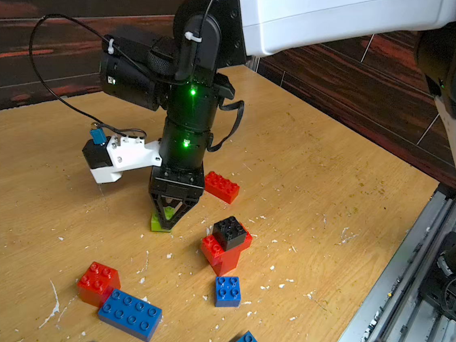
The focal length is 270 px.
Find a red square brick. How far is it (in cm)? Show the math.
Location: (98, 281)
Opposite edges: (85, 302), (111, 268)
Size in the image = sqrt((111 - 85)^2 + (302 - 268)^2) = 43 px
Physical size ≈ 4.8 cm
Depth = focal length * physical size / size in the image = 270 * 4.8 / 43 = 30.1 cm
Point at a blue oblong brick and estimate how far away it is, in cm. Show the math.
Location: (129, 313)
Opposite edges: (105, 302), (157, 327)
Size in the image = sqrt((157 - 105)^2 + (327 - 302)^2) = 58 px
Physical size ≈ 6.6 cm
Depth = focal length * physical size / size in the image = 270 * 6.6 / 58 = 30.7 cm
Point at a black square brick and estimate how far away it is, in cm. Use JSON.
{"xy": [229, 232], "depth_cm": 33.7}
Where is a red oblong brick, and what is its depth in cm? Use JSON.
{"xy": [222, 185], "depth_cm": 48.0}
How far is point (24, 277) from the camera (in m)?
0.33
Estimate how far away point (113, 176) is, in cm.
34.6
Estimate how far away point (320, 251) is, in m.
0.45
